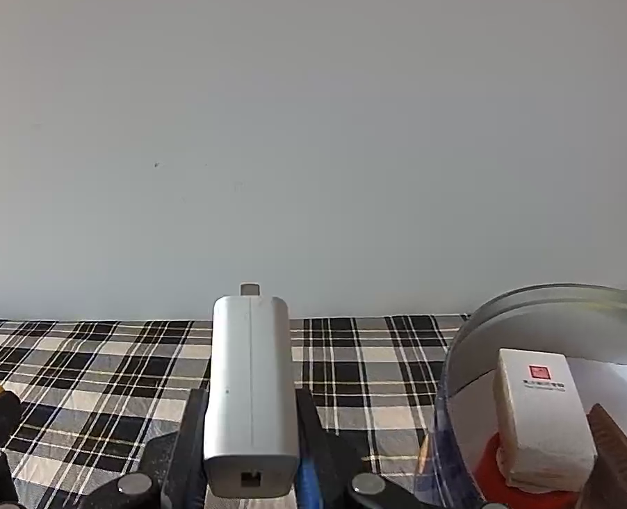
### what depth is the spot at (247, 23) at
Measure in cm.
around 29.9 cm

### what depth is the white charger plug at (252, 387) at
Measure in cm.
around 9.4 cm

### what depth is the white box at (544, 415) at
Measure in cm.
around 15.9 cm

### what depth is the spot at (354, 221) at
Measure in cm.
around 35.0 cm

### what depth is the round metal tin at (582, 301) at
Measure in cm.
around 25.6 cm

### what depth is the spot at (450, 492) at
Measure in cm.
around 13.3 cm

